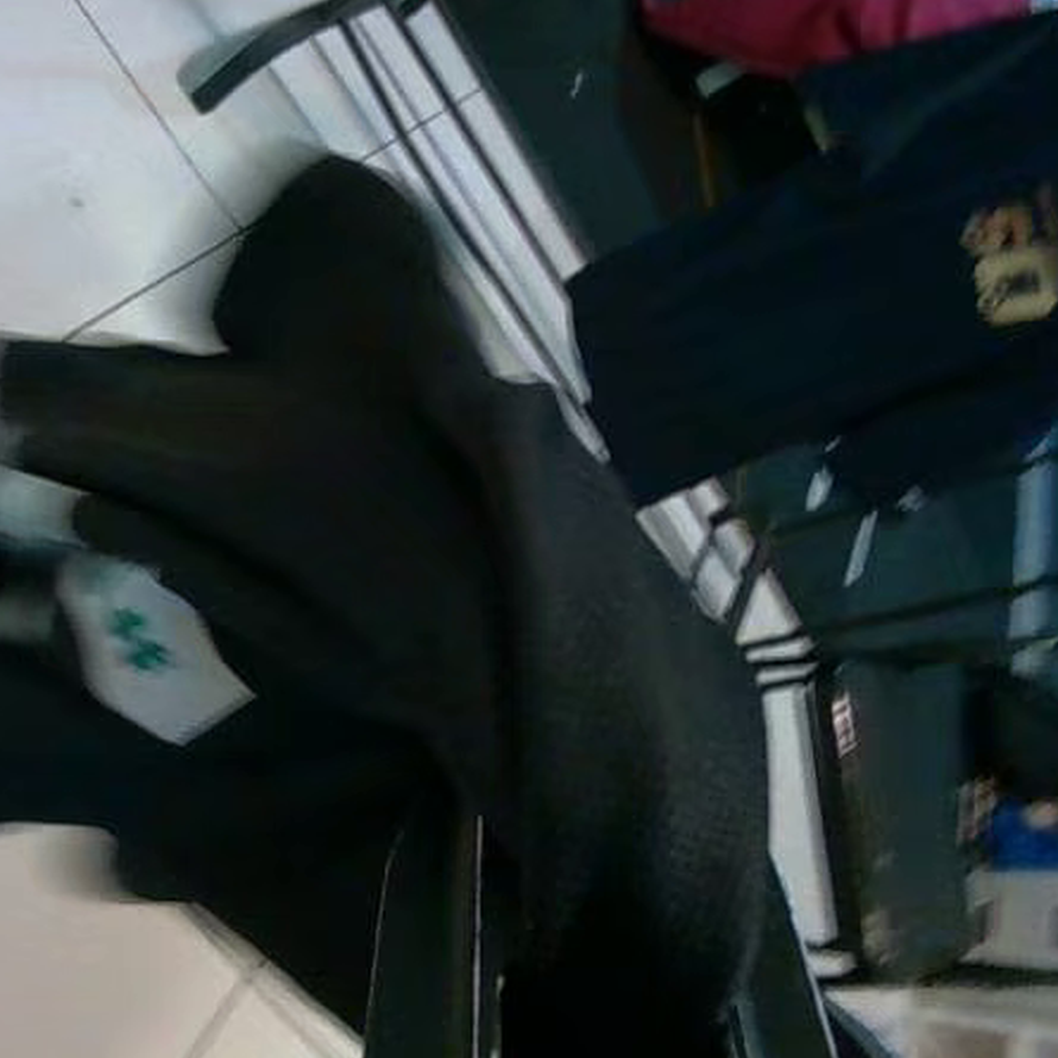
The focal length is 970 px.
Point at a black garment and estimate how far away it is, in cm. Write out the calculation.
Pixel: (899, 305)
Edge pixels: (817, 160), (1022, 440)
Apparent size = √((1022 − 817)² + (440 − 160)²) = 347 px
Physical size ≈ 36.5 cm
Distance from the camera = focal length × physical size ÷ apparent size = 970 × 36.5 ÷ 347 = 102.0 cm
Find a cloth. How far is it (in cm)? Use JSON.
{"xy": [476, 643], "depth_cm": 7.9}
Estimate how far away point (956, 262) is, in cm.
95.8
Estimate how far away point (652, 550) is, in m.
0.085
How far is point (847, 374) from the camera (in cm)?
102.6
